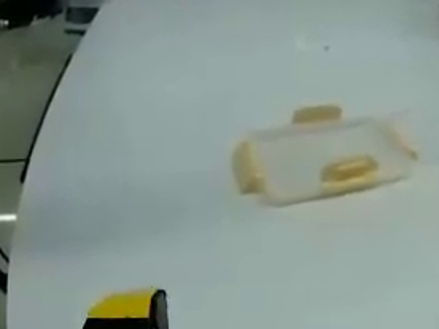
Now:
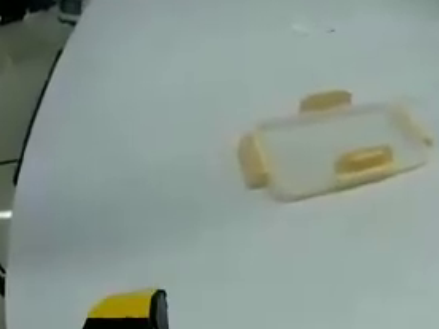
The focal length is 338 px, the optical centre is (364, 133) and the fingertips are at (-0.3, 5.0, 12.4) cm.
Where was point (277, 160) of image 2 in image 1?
[268, 167]
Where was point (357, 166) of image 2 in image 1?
[343, 175]
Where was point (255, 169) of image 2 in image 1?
[248, 175]
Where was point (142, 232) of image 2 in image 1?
[140, 230]
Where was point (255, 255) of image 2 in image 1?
[244, 253]
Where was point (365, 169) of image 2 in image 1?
[350, 178]
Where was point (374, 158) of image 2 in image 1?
[360, 168]
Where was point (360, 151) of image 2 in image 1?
[346, 161]
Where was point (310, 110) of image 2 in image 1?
[303, 122]
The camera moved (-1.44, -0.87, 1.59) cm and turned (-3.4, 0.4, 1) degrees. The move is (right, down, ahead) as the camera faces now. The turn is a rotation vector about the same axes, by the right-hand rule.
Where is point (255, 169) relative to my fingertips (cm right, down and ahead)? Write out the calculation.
Match in image 1: (248, 175)
Lens distortion: too large to triangulate
Depth: about 30.7 cm
Right of the camera: about -10.3 cm
Down from the camera: about 3.4 cm
Offset = (right, down, depth) - fingertips = (-10.3, 3.4, 30.7) - (-0.3, 5.0, 12.4) = (-10.0, -1.6, 18.3) cm
If I closed now, would that point be between the fingertips? no
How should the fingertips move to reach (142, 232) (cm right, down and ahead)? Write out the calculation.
Match in image 1: (140, 230)
Lens distortion: too large to triangulate
Depth: about 23.3 cm
Right of the camera: about -18.9 cm
Down from the camera: about 8.5 cm
Offset = (right, down, depth) - fingertips = (-18.9, 8.5, 23.3) - (-0.3, 5.0, 12.4) = (-18.6, 3.5, 10.9) cm
If I closed now, would that point be between the fingertips? no
